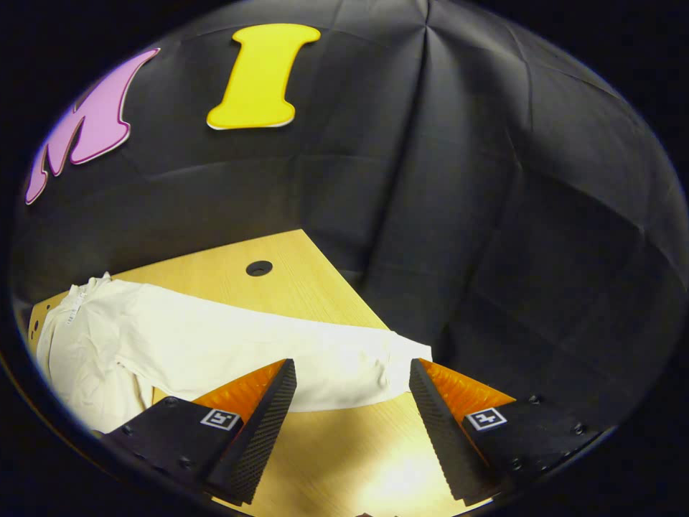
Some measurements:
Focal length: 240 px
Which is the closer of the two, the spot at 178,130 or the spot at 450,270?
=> spot at 178,130
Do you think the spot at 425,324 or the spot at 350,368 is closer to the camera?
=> spot at 350,368
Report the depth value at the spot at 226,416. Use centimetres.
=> 6.3
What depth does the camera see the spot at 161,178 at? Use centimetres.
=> 31.3
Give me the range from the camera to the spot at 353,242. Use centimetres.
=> 64.3
